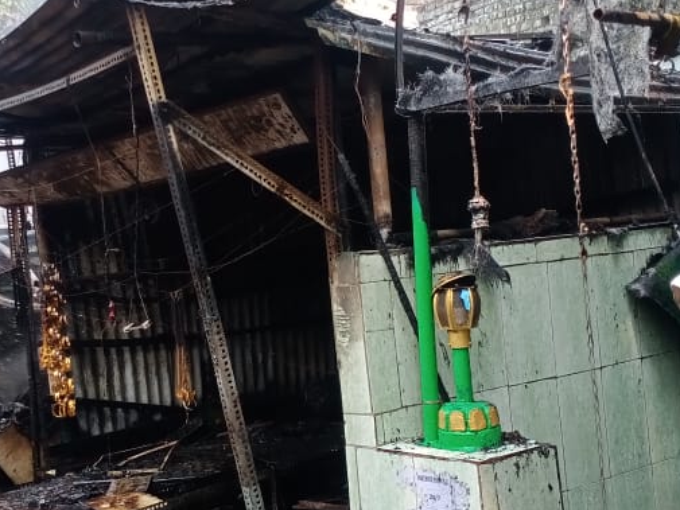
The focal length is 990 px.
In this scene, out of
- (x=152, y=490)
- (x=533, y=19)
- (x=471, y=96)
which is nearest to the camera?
(x=471, y=96)

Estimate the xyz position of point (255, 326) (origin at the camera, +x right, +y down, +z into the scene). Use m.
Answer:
(-0.79, 0.66, 9.03)

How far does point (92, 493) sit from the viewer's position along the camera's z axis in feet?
24.9

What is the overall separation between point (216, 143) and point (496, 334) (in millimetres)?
2092

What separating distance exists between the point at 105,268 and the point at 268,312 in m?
1.67

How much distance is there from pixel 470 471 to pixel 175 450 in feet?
12.8

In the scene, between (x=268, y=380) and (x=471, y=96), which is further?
(x=268, y=380)

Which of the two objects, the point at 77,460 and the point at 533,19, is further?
the point at 533,19

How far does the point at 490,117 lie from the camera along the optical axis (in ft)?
25.3

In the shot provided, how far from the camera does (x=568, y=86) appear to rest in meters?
4.95

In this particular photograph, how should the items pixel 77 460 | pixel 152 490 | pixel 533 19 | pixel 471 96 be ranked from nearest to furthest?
pixel 471 96
pixel 152 490
pixel 77 460
pixel 533 19

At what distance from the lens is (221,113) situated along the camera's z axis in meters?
6.23

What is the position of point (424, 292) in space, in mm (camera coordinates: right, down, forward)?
(460, 214, 5599)

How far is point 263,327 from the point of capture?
29.8 ft

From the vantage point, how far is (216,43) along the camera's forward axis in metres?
6.05

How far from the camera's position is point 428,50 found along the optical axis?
561 centimetres

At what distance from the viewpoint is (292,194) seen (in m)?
5.66

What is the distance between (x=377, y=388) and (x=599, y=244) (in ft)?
7.45

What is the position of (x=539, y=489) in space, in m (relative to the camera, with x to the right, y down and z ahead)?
(1.06, 1.27, 5.44)

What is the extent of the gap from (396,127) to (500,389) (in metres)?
2.20

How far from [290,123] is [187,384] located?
3.54 meters

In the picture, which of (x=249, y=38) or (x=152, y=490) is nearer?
(x=249, y=38)

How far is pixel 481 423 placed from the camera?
5.39 meters
